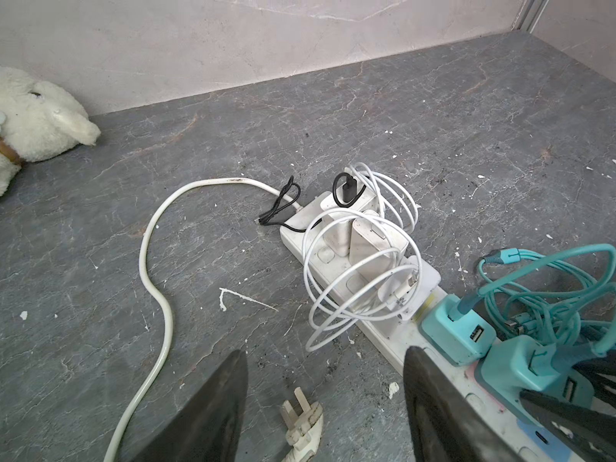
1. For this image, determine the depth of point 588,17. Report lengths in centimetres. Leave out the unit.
48.3
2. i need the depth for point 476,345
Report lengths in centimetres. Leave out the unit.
17.7
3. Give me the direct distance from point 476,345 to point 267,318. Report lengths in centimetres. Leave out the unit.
18.5
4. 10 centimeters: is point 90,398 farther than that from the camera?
yes
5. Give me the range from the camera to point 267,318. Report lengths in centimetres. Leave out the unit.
27.2
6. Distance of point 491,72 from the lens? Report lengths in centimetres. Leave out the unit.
47.4
